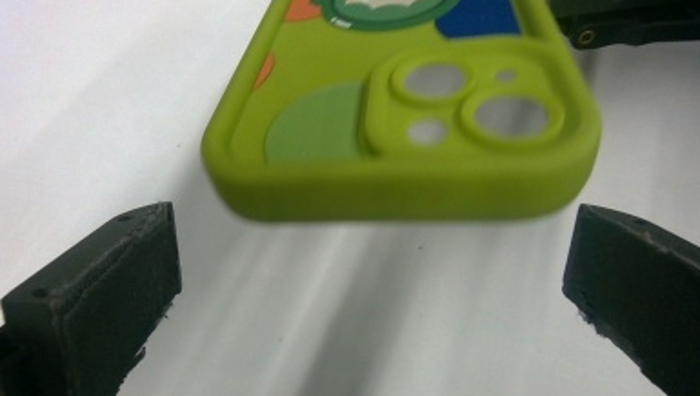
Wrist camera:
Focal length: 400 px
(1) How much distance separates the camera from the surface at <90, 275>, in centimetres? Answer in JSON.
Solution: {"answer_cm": 5.9}
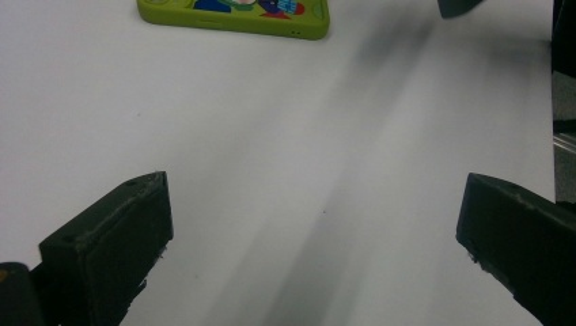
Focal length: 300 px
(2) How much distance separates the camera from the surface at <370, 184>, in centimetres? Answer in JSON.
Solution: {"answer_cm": 17.7}
